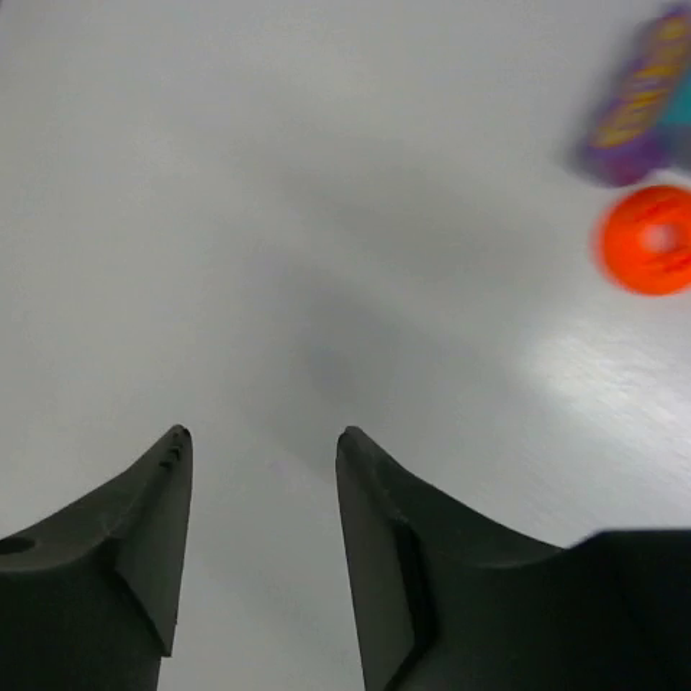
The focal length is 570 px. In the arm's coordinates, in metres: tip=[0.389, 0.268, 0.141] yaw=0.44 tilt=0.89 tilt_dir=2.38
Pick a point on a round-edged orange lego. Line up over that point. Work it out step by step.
Round-edged orange lego: at (660, 238)
Where the gripper would land: (389, 385)
Gap right in the picture ≈ 0.117 m
Gap up in the picture ≈ 0.067 m
Picture right, in the arm's axes = (cos(yaw), sin(yaw)) = (cos(0.44), sin(0.44)) = (0.905, 0.426)
Picture up, in the arm's axes = (-sin(yaw), cos(yaw)) = (-0.426, 0.905)
Move = gap right × picture right + gap up × picture up = 0.117 × (0.905, 0.426) + 0.067 × (-0.426, 0.905) = (0.077, 0.110) m
New position = tip + move = (0.389, 0.268) + (0.077, 0.110) = (0.466, 0.378) m
Distance to move = √(0.077² + 0.110²) = 0.134 m
Lined up before the move (within 0.02 m)? 0.134 ≥ 0.02, so no
